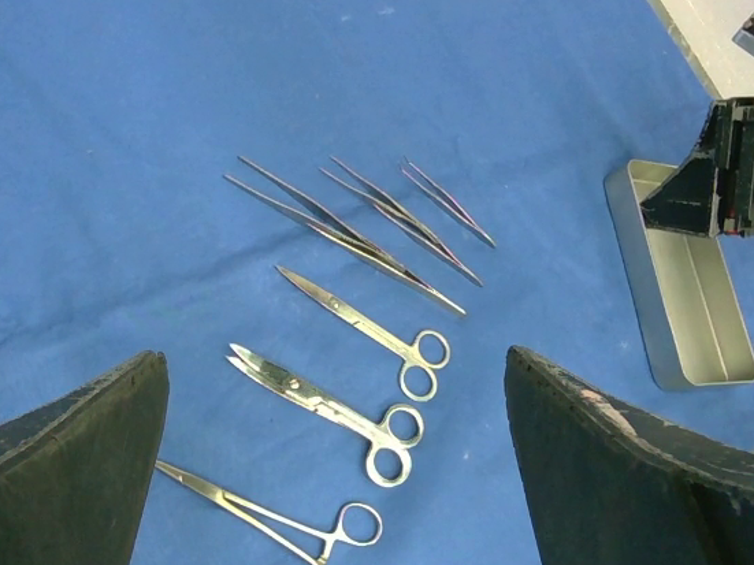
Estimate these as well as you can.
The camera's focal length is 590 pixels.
**Question:** You're trying to reach the scissors @ (229,500). Move left or right?
**Answer:** Confirmed: left.

**Question:** If the end effector travels 10 centimeters straight along where it's pointed, does it stop short of the thin bent-tip tweezer-like instrument @ (378,199)? Return a boolean.
**Answer:** True

**Question:** How far past the fingertips, in the pointing direction, is the scissors @ (229,500)?
**Answer:** Close to 3.9 centimeters.

**Question:** In order to align with the thin silver instrument @ (407,352), should the arm translate left or right?
**Answer:** Pretty sure it's right.

**Question:** Tell me if the thin bent-tip tweezer-like instrument @ (378,199) is further right than the fingers. Return a boolean.
**Answer:** True

**Question:** How far ahead along the tool axis is the thin silver instrument @ (407,352) from the TCP?
**Answer:** Approx. 14.2 centimeters.

